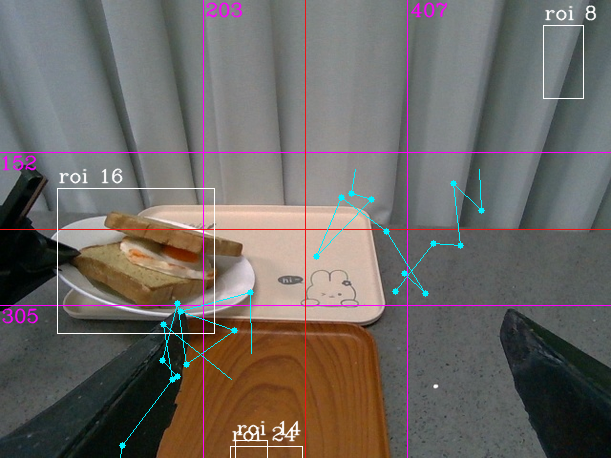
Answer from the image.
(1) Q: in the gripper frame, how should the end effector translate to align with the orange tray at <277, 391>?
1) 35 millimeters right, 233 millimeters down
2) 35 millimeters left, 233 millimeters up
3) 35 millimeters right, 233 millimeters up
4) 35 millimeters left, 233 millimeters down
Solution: 4
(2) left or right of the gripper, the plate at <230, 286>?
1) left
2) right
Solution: 1
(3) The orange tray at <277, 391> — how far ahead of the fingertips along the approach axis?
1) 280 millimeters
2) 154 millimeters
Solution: 2
